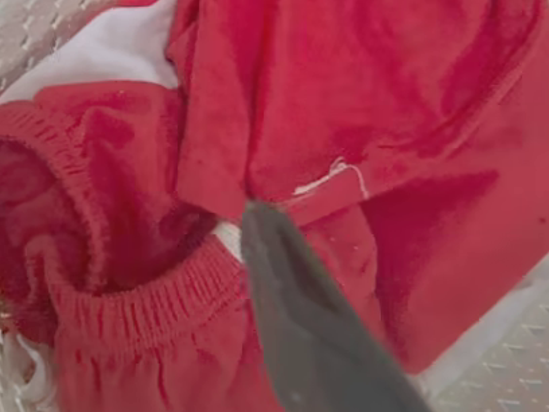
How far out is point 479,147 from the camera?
0.868 ft

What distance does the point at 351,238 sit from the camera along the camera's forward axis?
0.241 metres

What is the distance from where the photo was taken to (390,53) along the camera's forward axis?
0.825ft

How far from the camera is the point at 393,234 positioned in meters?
0.272

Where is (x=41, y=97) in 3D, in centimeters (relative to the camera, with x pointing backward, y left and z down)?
(-21.3, 7.8, -3.7)

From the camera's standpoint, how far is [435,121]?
10.10 inches

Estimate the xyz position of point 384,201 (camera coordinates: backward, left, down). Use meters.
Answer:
(-0.270, -0.041, -0.002)

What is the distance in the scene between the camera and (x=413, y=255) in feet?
0.898

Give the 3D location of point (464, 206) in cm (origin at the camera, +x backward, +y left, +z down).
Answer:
(-27.0, -7.0, 0.0)

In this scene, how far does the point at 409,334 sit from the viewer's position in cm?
28.3

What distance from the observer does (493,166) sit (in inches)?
10.55

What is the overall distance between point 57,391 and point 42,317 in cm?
2.4

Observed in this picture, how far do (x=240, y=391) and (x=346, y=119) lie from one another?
102 mm

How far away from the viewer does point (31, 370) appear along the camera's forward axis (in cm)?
20.6

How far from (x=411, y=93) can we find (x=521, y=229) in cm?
7.6
